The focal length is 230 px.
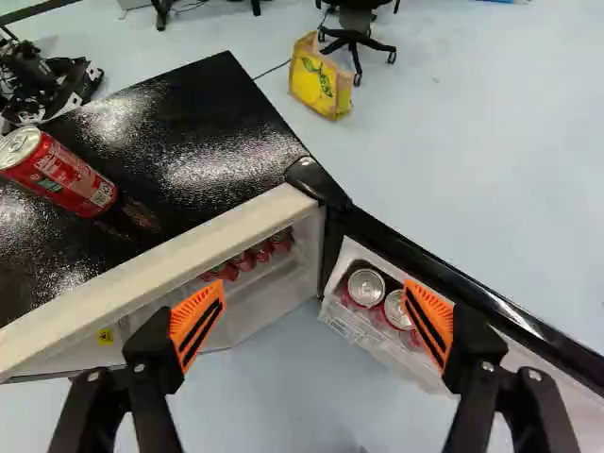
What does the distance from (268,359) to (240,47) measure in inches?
88.77

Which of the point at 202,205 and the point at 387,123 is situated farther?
the point at 387,123

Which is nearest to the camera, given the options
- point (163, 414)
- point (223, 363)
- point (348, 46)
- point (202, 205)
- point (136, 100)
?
point (163, 414)

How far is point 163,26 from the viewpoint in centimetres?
193.6

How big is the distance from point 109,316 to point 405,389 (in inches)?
39.70

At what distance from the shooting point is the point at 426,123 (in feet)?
4.76

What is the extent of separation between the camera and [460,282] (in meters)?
0.26

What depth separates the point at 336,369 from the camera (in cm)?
90.6

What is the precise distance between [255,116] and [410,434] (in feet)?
3.71

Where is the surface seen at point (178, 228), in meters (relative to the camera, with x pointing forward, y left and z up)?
(0.287, 0.169, 0.009)

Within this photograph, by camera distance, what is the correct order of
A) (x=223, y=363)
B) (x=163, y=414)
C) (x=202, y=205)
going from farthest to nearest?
1. (x=223, y=363)
2. (x=202, y=205)
3. (x=163, y=414)

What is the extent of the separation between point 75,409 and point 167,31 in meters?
2.87

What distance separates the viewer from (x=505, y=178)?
4.200 ft

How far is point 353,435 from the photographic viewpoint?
2.694 ft

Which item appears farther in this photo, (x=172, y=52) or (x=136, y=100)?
(x=172, y=52)

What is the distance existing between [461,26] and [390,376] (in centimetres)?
277.4

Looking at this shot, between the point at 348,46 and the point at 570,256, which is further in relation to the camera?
the point at 348,46

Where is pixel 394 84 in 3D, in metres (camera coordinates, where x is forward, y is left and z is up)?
(1.597, -0.589, 1.081)

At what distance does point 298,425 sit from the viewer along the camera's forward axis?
2.717 ft

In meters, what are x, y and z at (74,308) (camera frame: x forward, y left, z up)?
(0.247, 0.267, -0.081)

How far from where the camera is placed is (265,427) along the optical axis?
2.691ft

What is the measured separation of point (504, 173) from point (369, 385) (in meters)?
1.37

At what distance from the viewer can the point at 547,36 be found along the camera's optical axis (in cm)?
188.2
